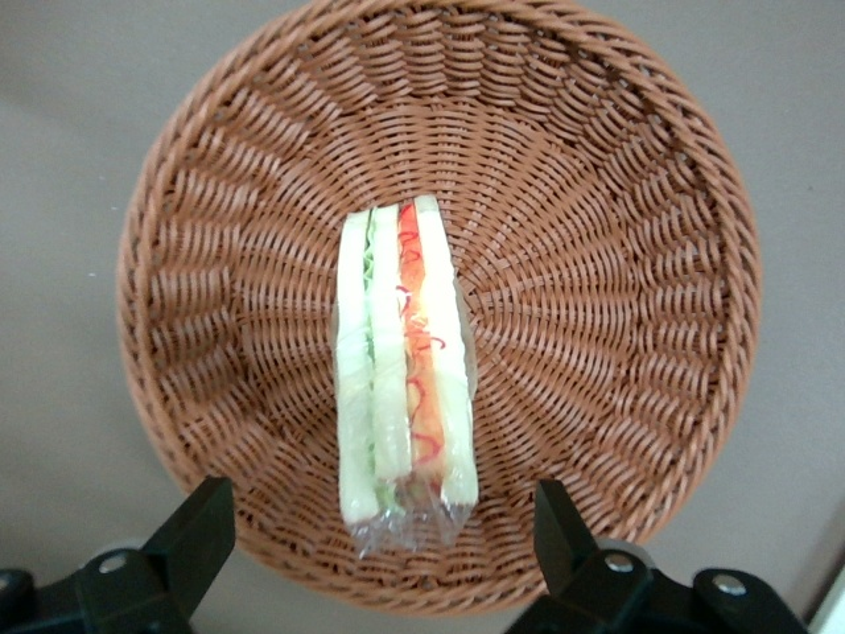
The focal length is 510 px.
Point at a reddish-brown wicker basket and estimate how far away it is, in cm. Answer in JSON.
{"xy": [593, 264], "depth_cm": 27.0}
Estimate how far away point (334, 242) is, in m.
0.27
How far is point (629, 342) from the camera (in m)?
0.28
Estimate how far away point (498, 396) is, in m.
0.28
